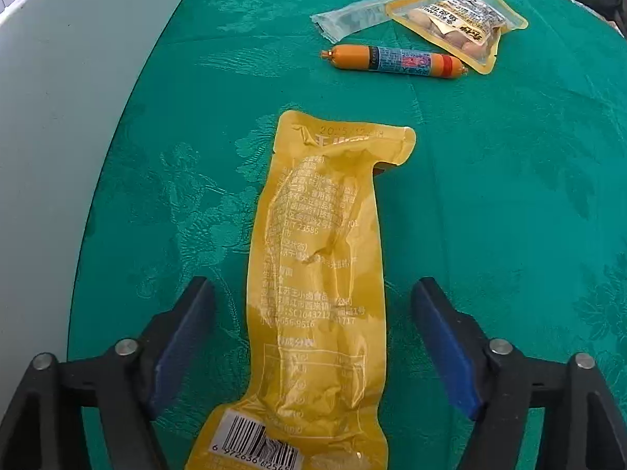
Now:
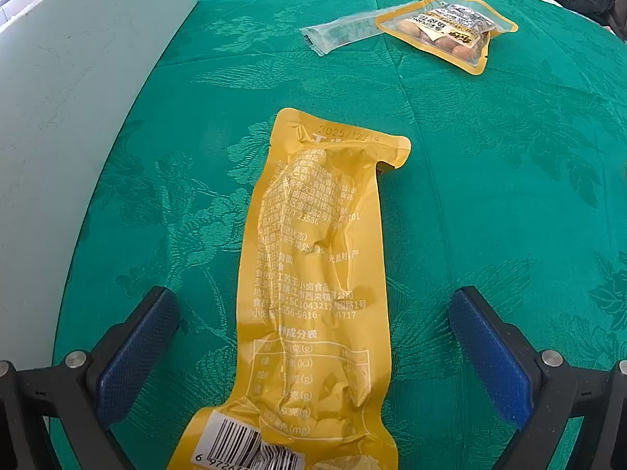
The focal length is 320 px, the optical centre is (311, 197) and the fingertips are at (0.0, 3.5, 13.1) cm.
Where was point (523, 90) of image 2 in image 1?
[529, 92]
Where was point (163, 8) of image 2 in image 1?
out of view
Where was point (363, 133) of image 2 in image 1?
[367, 128]
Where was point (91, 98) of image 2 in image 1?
[94, 83]
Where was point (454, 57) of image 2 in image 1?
[464, 54]
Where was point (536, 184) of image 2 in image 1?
[534, 193]
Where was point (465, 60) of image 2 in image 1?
[475, 58]
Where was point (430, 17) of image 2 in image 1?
[441, 8]
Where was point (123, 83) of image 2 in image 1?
[125, 65]
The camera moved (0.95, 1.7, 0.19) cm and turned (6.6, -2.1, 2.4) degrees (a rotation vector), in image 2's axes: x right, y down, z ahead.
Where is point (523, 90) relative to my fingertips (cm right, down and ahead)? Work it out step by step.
Same point in image 1: (529, 92)
Lens distortion: too large to triangulate
Depth by eye ≈ 20.3 cm
Right of the camera ≈ 16.9 cm
Down from the camera ≈ -8.5 cm
From the fingertips = (right, down, depth) - fingertips = (16.9, -8.5, 20.3) - (0.0, 3.5, 13.1) = (16.9, -12.0, 7.2) cm
If I closed now, would that point be between the fingertips? no
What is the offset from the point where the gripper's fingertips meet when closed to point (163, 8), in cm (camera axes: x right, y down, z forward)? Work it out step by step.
Same point in image 1: out of view, so can't triangulate
Depth by eye ≈ 23.0 cm
Right of the camera ≈ -13.5 cm
Down from the camera ≈ -17.2 cm
From the fingertips = (right, down, depth) - fingertips = (-13.5, -17.2, 23.0) - (0.0, 3.5, 13.1) = (-13.5, -20.7, 9.9) cm
If I closed now, would that point be between the fingertips? no
